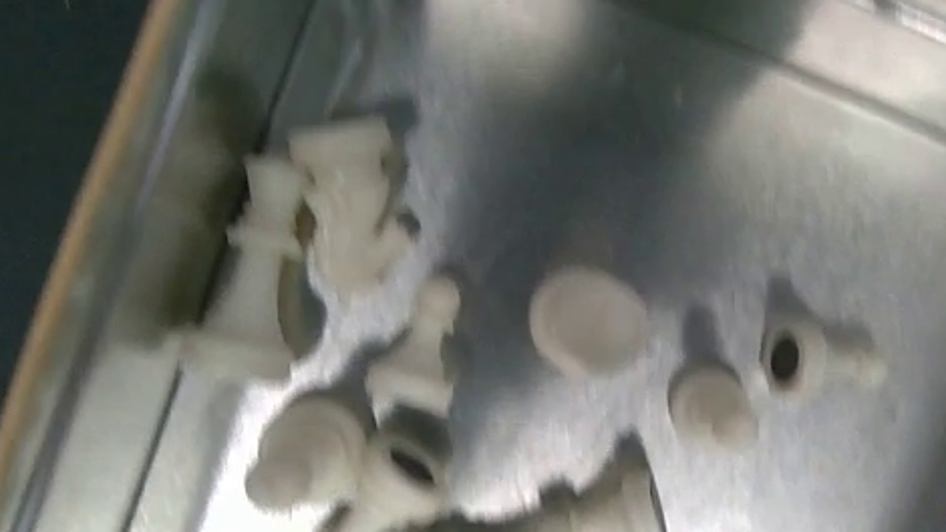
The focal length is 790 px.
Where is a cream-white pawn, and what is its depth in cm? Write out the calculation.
Position in the image: (413, 375)
Opposite edges: (405, 403), (433, 277)
Size in the image = √((433 - 405)² + (403 - 277)²) = 129 px
Physical size ≈ 2.5 cm
Depth = focal length × physical size / size in the image = 790 × 2.5 / 129 = 15.3 cm
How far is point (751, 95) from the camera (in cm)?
15.8
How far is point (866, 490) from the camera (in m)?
0.17
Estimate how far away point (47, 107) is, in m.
0.15
